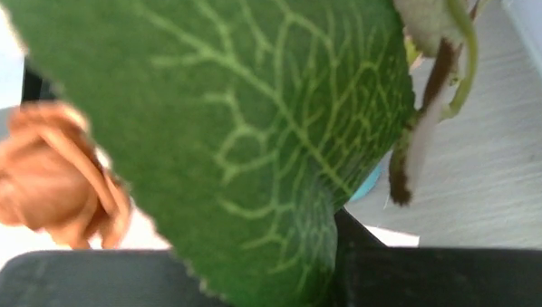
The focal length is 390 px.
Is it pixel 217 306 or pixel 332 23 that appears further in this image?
pixel 332 23

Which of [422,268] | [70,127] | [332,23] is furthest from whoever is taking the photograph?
[70,127]

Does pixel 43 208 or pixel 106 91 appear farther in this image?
pixel 43 208

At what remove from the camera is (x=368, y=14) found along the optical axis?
6.5 cm

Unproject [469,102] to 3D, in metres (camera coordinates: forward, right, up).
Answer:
(0.514, 0.274, 0.070)

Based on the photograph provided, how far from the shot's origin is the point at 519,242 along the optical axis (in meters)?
0.420

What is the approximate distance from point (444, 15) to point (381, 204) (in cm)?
44.1

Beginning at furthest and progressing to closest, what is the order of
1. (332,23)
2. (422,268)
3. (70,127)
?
(70,127), (332,23), (422,268)

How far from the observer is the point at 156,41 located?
1.63 inches

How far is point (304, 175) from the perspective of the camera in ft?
0.199

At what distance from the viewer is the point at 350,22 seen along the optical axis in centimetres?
6.2

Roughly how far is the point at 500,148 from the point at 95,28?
1.751 ft

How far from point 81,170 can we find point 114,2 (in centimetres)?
9.5

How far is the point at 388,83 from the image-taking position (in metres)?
0.076

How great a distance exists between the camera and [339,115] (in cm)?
6.6

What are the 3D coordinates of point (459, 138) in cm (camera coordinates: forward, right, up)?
(49.6, 25.0, 2.0)

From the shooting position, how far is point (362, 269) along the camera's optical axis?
33 millimetres

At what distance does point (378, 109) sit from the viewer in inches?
3.00

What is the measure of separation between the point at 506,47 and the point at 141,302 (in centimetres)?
63.7

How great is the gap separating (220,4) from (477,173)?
50.2cm

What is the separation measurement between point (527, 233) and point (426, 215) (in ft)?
0.371

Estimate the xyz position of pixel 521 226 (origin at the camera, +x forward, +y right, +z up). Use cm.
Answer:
(42.7, 29.1, -8.6)

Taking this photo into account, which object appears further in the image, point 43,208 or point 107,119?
point 43,208
